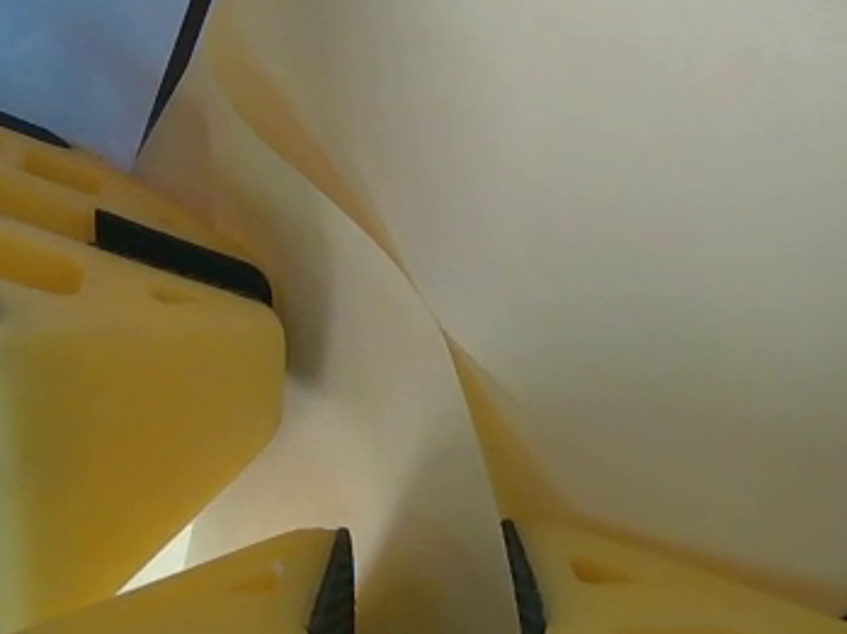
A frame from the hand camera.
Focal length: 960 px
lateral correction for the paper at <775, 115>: right
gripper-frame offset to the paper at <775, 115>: right 0.029 m, then up 0.044 m, then forward 0.009 m
